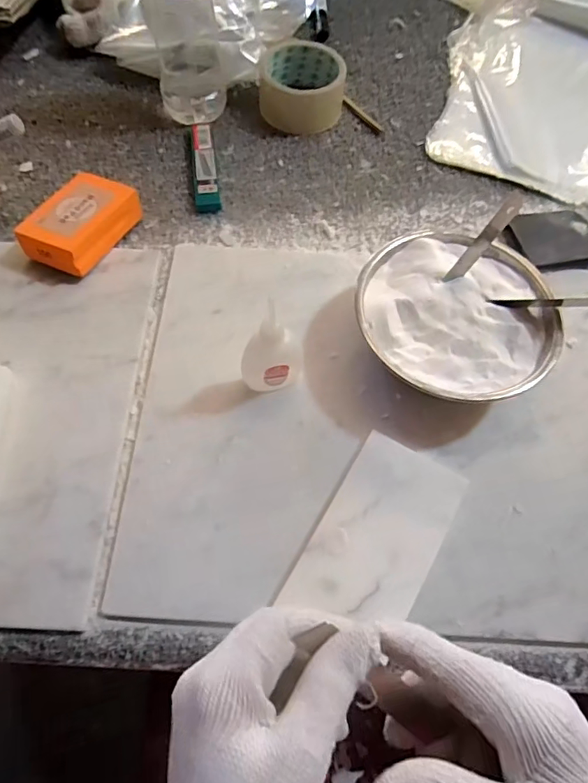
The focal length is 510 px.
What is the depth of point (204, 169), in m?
0.49
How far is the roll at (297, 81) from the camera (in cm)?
53.7
